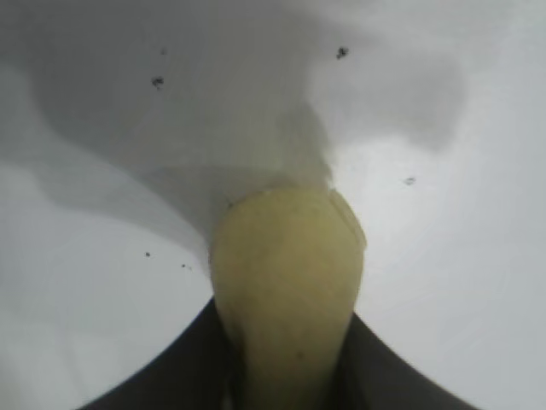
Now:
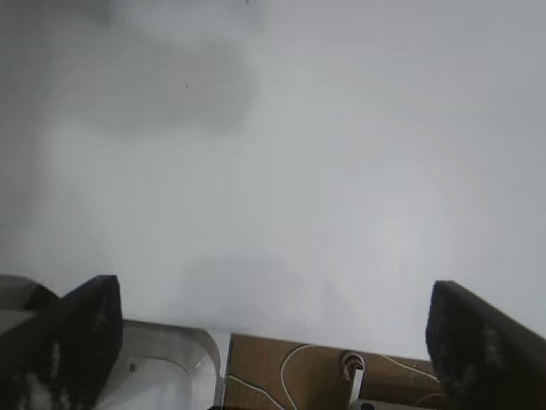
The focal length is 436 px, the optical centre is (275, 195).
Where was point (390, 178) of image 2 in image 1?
out of view
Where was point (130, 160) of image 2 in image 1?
out of view
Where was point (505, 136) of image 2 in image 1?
out of view
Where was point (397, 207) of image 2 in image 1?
out of view
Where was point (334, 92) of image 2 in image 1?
out of view
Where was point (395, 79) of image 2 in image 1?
out of view
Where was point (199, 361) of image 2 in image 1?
out of view
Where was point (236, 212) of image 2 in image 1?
out of view
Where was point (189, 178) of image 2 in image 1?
out of view
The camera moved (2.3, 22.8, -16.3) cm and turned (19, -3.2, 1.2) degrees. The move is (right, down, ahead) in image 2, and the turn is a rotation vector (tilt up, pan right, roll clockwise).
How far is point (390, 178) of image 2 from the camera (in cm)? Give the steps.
Same point in image 1: out of view, so can't triangulate
Depth by eye ~ 31.5 cm
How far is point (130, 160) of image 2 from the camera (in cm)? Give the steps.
Same point in image 1: out of view, so can't triangulate
Depth by eye ~ 31.3 cm
